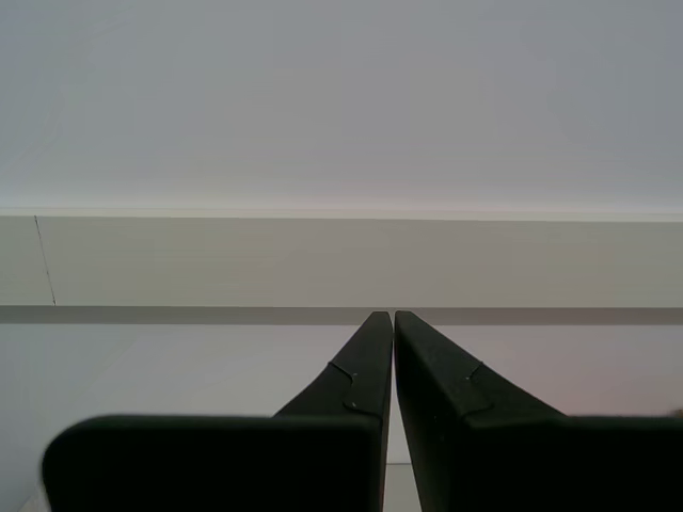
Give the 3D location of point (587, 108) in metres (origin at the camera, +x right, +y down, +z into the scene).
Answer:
(0.248, -0.148, 0.418)

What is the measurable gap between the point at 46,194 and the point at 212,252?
180mm

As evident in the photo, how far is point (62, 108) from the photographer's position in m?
0.401

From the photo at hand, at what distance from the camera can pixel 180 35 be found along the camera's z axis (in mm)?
384

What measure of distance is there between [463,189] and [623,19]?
212mm

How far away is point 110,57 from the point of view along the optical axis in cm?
38.8

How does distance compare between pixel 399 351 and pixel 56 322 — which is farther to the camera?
pixel 56 322

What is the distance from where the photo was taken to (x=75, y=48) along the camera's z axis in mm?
385

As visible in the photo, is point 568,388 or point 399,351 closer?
point 399,351

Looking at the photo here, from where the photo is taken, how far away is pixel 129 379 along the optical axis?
50.3 cm

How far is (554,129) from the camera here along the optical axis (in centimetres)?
42.4

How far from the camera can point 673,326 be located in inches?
19.58

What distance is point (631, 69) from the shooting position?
0.408m

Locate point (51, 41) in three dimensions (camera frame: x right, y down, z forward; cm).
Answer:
(-26.7, -19.7, 38.2)

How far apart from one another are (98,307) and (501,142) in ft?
1.554

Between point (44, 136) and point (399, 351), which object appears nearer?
point (399, 351)

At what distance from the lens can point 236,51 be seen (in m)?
0.390

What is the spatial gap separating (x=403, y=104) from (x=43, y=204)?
38.3 centimetres

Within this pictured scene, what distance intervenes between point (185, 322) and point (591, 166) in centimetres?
47.8

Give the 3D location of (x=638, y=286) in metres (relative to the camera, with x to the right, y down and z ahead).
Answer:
(0.341, 0.036, 0.476)

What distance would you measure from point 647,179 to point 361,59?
334 mm
